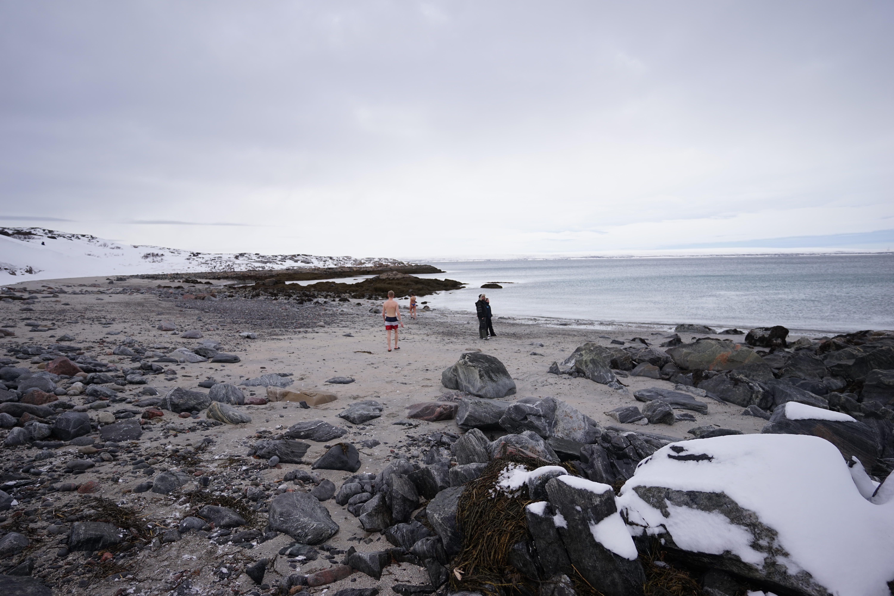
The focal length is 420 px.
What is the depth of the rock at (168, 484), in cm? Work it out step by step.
Edge pixels: (152, 491), (186, 474)
Physical span ≈ 31.2 cm
Span in pixels = √((186 - 152)² + (491 - 474)²) = 38 px
Distance = focal length × physical span / span in pixels = 420 × 31.2 / 38 = 344.8 cm
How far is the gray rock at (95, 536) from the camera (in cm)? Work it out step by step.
Edge pixels: (69, 535), (121, 536)
Physical span ≈ 36.5 cm
Span in pixels = √((121 - 69)² + (536 - 535)²) = 52 px
Distance = focal length × physical span / span in pixels = 420 × 36.5 / 52 = 294.8 cm
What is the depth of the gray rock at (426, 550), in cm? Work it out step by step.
Edge pixels: (410, 550), (445, 550)
Physical span ≈ 23.4 cm
Span in pixels = 445 - 410 = 35 px
Distance = focal length × physical span / span in pixels = 420 × 23.4 / 35 = 280.8 cm
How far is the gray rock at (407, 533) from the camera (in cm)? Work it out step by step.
Edge pixels: (391, 543), (421, 523)
Physical span ≈ 23.7 cm
Span in pixels = √((421 - 391)² + (543 - 523)²) = 36 px
Distance = focal length × physical span / span in pixels = 420 × 23.7 / 36 = 276.5 cm
